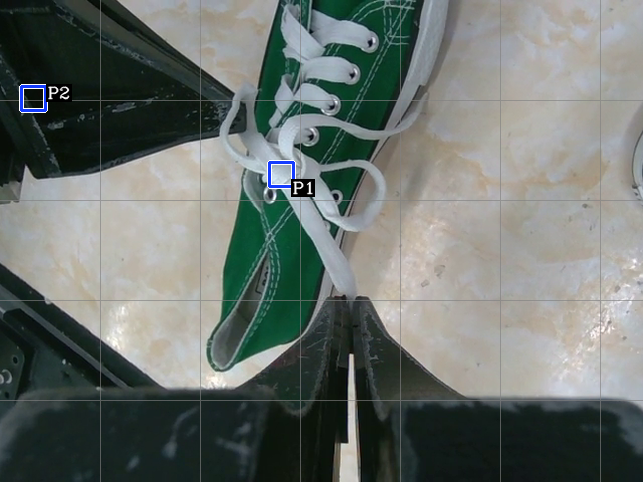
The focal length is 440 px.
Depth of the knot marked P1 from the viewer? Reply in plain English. 18.1 cm from the camera.
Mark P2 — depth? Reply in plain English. Estimated at 16.3 cm.
